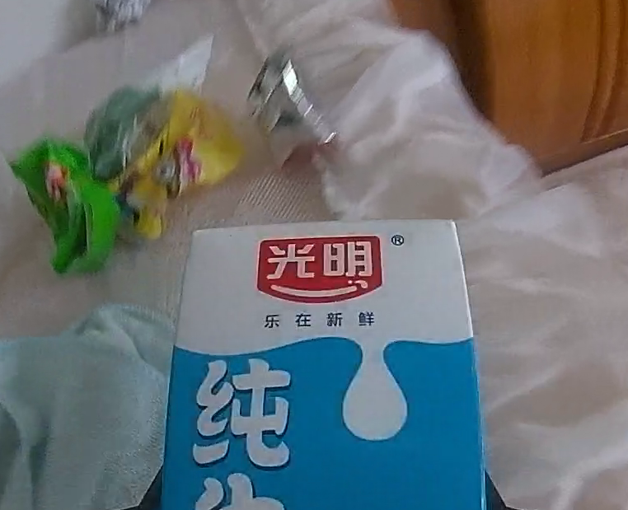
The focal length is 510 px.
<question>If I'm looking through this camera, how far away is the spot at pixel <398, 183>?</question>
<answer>0.221m</answer>
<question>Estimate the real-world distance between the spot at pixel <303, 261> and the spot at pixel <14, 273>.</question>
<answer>0.237m</answer>
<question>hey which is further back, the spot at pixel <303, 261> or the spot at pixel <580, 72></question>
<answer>The spot at pixel <580, 72></answer>
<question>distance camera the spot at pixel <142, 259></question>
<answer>0.243m</answer>
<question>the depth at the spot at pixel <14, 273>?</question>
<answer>0.270m</answer>
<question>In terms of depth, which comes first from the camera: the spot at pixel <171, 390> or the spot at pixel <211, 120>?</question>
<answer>The spot at pixel <171, 390></answer>
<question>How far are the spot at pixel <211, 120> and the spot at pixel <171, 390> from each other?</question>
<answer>0.172m</answer>
